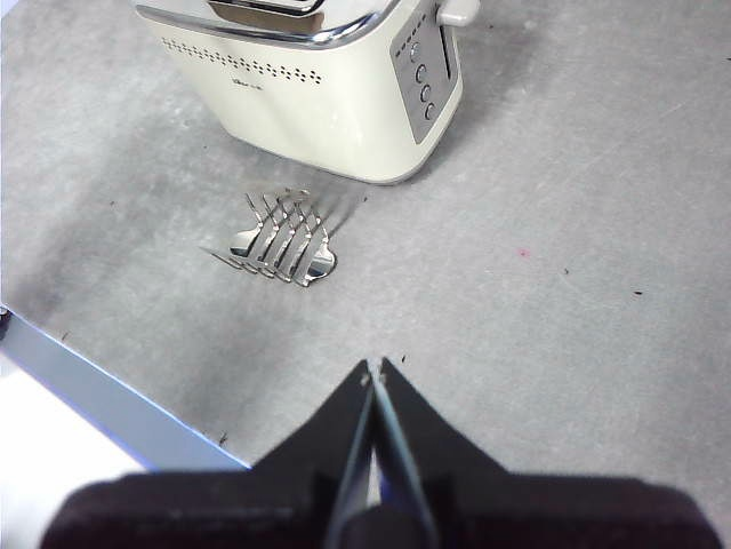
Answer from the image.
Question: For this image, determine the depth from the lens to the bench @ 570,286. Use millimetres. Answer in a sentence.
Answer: The bench @ 570,286 is at a depth of 402 millimetres.

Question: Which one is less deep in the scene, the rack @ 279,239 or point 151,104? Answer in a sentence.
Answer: The rack @ 279,239 and point 151,104 differ in depth, and the closer of them is the rack @ 279,239.

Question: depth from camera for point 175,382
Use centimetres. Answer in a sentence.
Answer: Along the camera's viewing axis, point 175,382 is 45.9 centimetres out.

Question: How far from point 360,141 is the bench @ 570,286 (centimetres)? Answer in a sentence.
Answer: The straight-line distance between the bench @ 570,286 and point 360,141 is 20.4 centimetres.

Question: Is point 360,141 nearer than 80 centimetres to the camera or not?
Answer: Yep.

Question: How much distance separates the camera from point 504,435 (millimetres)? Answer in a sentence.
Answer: The estimated depth of point 504,435 from the camera is 368 millimetres.

